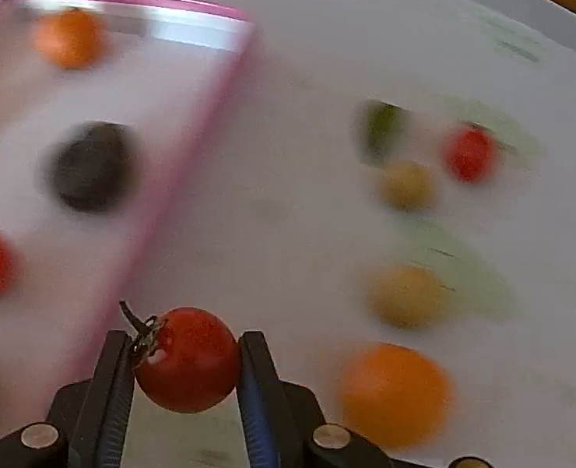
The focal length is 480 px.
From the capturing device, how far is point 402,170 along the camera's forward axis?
225 mm

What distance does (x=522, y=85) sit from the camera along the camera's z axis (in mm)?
282

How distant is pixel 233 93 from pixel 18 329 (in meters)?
0.170

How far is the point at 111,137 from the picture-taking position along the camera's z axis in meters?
0.205

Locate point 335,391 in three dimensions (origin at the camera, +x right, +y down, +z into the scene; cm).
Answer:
(2.1, 6.5, 19.1)

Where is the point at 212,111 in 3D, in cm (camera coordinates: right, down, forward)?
(-3.7, -6.1, 23.3)

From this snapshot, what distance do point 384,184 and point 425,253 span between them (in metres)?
0.038

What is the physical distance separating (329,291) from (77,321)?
112 mm

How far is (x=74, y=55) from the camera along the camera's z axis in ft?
0.807

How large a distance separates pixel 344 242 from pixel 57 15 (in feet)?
0.688

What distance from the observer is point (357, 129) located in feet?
0.836

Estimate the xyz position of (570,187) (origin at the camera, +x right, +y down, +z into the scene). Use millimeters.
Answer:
(170, -25, 247)

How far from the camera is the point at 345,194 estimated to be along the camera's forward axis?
0.773ft

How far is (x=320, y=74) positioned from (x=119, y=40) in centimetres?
13.0

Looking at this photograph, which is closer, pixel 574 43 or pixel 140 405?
pixel 140 405

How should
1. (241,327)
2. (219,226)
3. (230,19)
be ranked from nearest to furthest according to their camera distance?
(241,327)
(219,226)
(230,19)

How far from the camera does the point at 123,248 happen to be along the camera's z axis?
0.209 m

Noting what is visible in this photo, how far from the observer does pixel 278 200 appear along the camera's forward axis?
23.1 cm

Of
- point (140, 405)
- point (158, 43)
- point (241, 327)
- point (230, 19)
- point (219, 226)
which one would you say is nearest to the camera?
point (140, 405)

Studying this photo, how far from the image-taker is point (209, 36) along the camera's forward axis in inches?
10.45

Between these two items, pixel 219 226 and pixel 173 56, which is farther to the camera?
pixel 173 56

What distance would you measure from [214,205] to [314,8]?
0.168 meters
